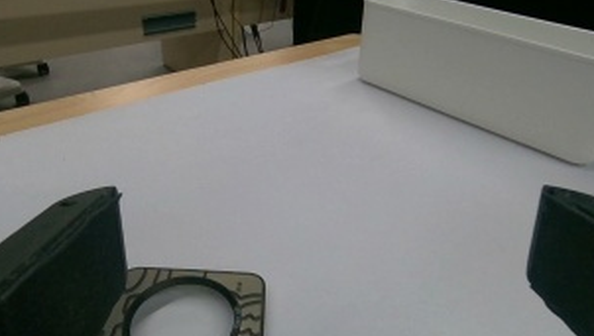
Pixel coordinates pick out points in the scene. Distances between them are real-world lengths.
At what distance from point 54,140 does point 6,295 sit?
35.0 centimetres

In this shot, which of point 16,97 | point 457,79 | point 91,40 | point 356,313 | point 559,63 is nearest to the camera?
point 356,313

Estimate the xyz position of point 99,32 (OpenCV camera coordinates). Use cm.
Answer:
(-65.0, -44.6, 138.3)

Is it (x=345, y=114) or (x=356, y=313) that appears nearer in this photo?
(x=356, y=313)

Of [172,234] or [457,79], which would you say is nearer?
[172,234]

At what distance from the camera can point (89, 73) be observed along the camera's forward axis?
194.1cm

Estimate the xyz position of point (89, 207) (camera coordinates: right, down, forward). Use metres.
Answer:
(-0.036, 0.007, 0.073)

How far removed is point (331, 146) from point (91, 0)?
1266mm

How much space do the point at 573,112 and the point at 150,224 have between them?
35.4 centimetres

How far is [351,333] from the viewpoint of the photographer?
221 mm

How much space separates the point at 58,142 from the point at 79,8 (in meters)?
1.173

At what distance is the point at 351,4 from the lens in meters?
1.187

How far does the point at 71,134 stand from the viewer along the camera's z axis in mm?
366

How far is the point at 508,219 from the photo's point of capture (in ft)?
1.036

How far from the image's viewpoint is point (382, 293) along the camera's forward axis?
245 millimetres

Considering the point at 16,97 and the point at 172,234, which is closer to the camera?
the point at 172,234

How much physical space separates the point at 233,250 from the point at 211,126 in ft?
0.546

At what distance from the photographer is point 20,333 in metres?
0.055

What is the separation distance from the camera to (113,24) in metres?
1.401

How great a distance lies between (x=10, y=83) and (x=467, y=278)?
184.4 cm

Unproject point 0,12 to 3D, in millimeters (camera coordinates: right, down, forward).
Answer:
(-838, -440, 1178)

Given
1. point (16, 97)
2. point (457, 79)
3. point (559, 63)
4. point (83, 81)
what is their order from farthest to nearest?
point (83, 81) > point (16, 97) > point (457, 79) > point (559, 63)

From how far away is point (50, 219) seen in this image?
7.0 centimetres
